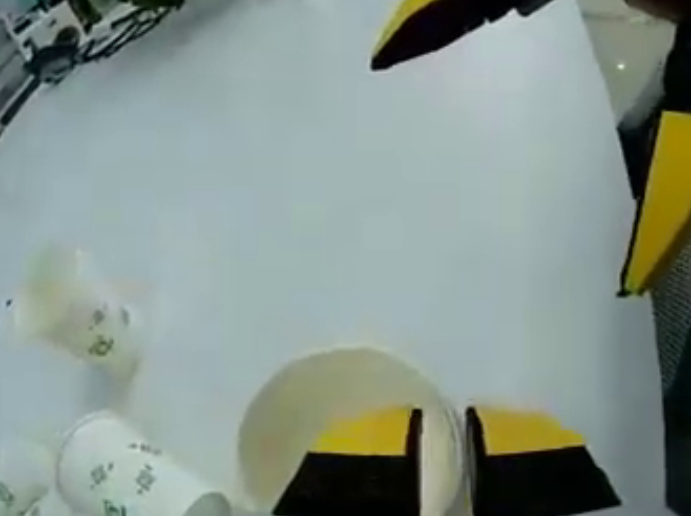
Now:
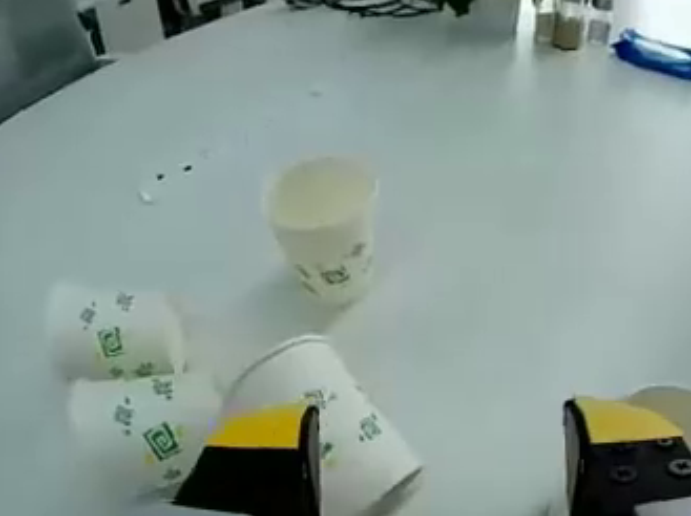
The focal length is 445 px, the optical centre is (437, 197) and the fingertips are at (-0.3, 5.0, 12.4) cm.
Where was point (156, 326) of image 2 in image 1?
[28, 462]
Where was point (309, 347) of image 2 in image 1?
[86, 428]
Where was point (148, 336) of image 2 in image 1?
[26, 474]
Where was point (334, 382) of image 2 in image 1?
[112, 451]
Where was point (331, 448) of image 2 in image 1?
[125, 509]
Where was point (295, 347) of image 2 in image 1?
[72, 435]
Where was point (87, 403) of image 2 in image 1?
out of view
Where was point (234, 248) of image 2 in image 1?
[41, 361]
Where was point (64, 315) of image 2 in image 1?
out of view
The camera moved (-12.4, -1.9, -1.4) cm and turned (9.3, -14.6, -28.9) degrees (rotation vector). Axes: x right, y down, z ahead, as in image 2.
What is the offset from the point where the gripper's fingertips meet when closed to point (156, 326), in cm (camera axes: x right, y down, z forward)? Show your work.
Same point in image 1: (28, 462)
Lens distortion: too large to triangulate
Estimated depth ≈ 22.0 cm
Right of the camera ≈ -16.9 cm
Down from the camera ≈ 7.7 cm
From the fingertips = (right, down, depth) - fingertips = (-16.9, 7.7, 22.0) - (-0.3, 5.0, 12.4) = (-16.6, 2.7, 9.6) cm
Between the fingers? no
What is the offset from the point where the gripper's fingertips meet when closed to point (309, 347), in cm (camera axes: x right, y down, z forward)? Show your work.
Same point in image 1: (86, 428)
Lens distortion: too large to triangulate
Estimated depth ≈ 20.0 cm
Right of the camera ≈ -6.2 cm
Down from the camera ≈ 7.2 cm
From the fingertips = (right, down, depth) - fingertips = (-6.2, 7.2, 20.0) - (-0.3, 5.0, 12.4) = (-5.9, 2.2, 7.6) cm
Between the fingers? no
